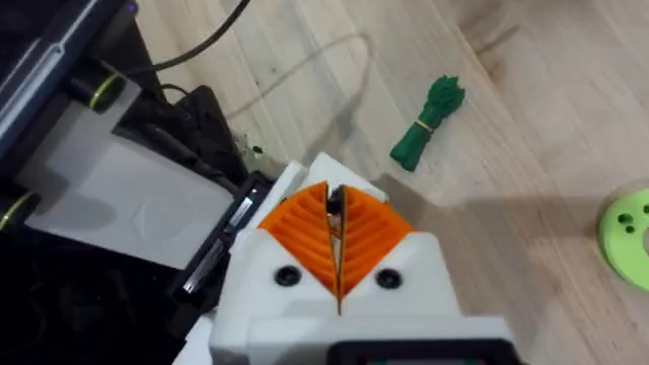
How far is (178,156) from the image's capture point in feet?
0.902

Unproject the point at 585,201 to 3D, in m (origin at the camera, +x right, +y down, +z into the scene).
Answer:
(0.231, 0.022, 0.333)

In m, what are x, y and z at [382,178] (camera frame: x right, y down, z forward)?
(0.058, 0.002, 0.398)

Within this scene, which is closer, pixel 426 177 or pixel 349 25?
pixel 426 177

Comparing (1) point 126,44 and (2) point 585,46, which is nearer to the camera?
(2) point 585,46

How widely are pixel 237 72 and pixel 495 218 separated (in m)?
0.344

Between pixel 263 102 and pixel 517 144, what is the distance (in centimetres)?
28.6

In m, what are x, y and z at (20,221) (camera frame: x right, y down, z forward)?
(-0.129, 0.019, 0.155)

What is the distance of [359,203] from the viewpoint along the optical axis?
0.174 meters

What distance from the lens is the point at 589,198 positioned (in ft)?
1.089

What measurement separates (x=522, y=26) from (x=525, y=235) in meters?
0.201

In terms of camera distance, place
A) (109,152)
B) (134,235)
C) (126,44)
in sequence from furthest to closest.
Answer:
(126,44), (134,235), (109,152)

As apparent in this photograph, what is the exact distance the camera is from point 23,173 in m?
0.160

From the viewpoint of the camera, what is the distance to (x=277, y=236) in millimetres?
158

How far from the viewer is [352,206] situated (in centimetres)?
17.4

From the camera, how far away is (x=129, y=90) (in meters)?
0.173

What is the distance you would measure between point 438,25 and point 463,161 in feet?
0.475

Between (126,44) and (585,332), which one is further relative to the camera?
(126,44)

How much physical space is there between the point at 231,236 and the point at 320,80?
0.253m

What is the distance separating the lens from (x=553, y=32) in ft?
1.146

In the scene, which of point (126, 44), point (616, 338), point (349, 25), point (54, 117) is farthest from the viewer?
point (126, 44)

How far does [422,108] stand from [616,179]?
18.3 cm

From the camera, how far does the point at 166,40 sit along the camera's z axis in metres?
0.514
